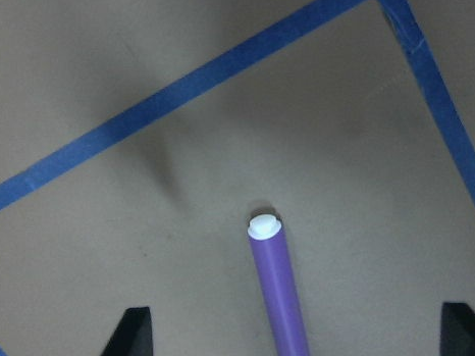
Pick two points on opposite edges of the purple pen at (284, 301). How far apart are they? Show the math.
Real size: about 1.5 cm
Edges: (266, 306), (298, 299)
Size in the image = sqrt((298 - 266)^2 + (306 - 299)^2) = 33 px
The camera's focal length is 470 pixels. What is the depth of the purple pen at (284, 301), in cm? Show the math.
Distance from the camera = focal length * real size / size in the image = 470 * 1.5 / 33 = 21.4 cm
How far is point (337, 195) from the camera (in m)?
0.209
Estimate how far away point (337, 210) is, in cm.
21.2
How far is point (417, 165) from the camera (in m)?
0.205
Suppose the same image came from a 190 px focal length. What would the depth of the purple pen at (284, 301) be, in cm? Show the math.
Distance from the camera = focal length * real size / size in the image = 190 * 1.5 / 33 = 8.6 cm
